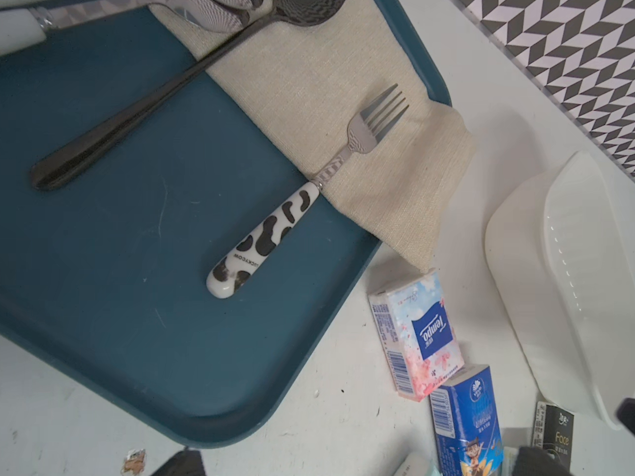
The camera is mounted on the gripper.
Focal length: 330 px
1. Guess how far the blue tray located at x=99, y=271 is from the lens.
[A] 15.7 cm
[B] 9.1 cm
A
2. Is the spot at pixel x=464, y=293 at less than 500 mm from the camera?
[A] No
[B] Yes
B
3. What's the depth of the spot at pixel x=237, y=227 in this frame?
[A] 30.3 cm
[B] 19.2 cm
B
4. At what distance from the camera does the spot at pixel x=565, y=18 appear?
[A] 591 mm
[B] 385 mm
B
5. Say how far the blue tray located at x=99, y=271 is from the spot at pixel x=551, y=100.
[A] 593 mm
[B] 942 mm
A
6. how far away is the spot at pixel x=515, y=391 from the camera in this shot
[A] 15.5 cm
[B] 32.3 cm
B
